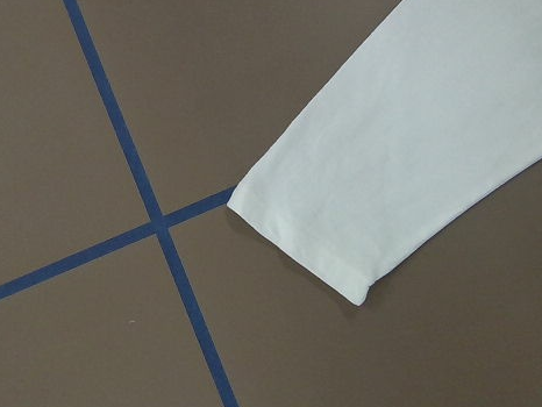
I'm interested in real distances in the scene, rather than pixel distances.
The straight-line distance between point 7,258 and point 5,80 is 0.142 m.
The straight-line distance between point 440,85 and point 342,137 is 0.086 m.
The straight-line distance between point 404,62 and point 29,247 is 0.325 m.
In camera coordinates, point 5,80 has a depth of 0.432 m.
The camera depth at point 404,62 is 0.420 m.
